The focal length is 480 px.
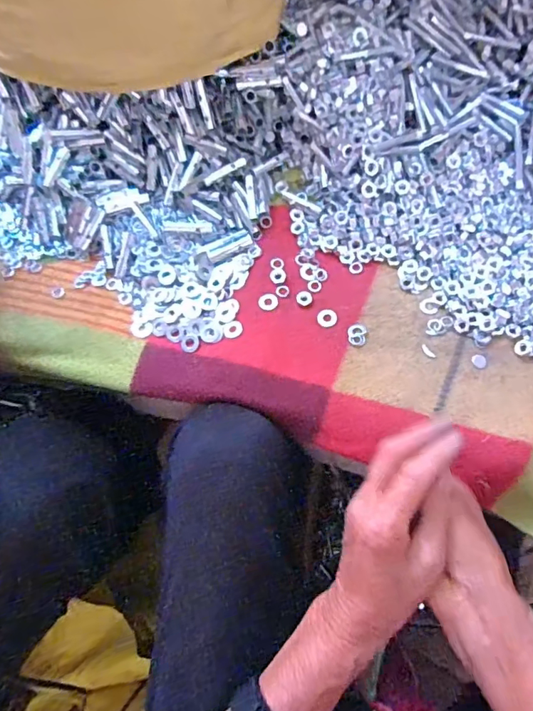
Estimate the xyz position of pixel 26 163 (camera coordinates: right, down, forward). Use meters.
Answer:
(-0.228, -0.183, 0.510)

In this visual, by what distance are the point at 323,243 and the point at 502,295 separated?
17.0 centimetres

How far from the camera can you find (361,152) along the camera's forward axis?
438 millimetres

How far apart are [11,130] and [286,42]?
283 millimetres

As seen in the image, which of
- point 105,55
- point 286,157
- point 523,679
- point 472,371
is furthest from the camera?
point 286,157

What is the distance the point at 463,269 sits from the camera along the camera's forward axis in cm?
41.8

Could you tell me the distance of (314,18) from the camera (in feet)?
1.59

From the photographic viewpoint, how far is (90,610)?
0.55m

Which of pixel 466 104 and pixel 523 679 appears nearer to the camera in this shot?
pixel 523 679

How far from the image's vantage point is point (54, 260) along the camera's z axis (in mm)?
509

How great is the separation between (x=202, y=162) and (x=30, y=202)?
17.5 cm

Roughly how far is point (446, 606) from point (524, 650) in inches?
1.94

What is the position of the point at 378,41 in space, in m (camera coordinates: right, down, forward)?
(0.104, -0.281, 0.440)

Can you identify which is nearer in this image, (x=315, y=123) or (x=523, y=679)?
(x=523, y=679)

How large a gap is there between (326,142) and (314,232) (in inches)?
3.25

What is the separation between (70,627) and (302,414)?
1.210 ft

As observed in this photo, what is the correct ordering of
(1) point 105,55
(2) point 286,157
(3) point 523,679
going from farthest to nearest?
(2) point 286,157
(1) point 105,55
(3) point 523,679

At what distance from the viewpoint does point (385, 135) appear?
0.44 m

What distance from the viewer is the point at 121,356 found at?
1.493 feet

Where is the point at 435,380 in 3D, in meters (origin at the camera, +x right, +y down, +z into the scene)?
(0.146, 0.022, 0.393)

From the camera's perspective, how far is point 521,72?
450 millimetres

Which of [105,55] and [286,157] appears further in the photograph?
[286,157]

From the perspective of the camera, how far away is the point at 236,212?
18.91 inches
